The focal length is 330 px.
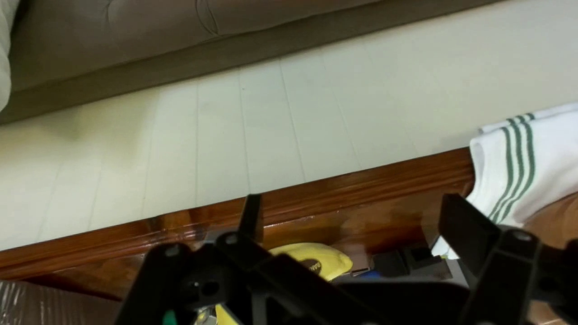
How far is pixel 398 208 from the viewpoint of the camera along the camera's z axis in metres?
0.391

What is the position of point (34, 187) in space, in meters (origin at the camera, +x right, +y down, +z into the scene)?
(-0.438, 0.040, 0.568)

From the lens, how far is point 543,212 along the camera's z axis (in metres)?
0.403

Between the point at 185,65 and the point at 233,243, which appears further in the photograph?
the point at 185,65

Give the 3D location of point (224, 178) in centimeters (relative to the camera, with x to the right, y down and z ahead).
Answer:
(-10.1, 2.3, 50.2)

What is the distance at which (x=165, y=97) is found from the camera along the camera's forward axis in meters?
0.643

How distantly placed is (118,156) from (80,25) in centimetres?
22.4

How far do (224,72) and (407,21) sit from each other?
14.49 inches

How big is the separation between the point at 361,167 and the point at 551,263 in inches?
13.88

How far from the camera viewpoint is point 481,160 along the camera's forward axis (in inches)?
13.48

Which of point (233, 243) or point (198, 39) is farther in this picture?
point (198, 39)

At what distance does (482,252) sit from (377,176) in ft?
0.798

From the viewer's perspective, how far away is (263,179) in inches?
19.21

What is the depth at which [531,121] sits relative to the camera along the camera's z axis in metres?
0.337

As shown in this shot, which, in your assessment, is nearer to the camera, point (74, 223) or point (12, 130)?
point (74, 223)

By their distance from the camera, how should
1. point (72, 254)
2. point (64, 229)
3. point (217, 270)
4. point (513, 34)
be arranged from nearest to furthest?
point (217, 270) < point (72, 254) < point (64, 229) < point (513, 34)

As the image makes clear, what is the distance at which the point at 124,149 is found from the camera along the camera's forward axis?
0.579 m

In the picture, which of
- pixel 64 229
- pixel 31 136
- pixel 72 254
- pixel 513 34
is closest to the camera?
pixel 72 254

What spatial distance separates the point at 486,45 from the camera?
1.872 feet

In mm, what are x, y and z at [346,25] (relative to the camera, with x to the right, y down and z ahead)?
(105, -261, 624)

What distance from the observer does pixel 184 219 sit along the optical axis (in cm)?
38.4

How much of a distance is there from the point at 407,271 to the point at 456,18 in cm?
47.2

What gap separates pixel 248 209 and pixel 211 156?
412 millimetres
